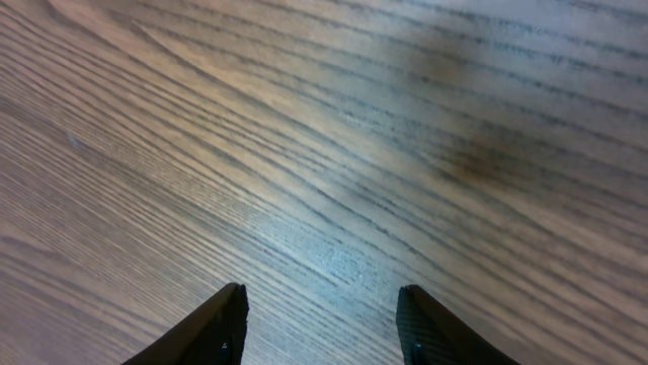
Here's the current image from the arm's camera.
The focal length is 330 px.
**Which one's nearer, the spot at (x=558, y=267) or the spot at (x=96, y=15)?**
spot at (x=558, y=267)

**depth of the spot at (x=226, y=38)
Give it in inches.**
5.5

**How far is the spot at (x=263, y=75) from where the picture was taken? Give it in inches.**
5.5

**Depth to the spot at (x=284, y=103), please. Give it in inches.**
5.5

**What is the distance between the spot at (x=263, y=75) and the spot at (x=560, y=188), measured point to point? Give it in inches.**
4.8

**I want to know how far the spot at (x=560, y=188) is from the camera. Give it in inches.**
4.5

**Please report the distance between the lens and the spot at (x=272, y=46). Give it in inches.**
5.3

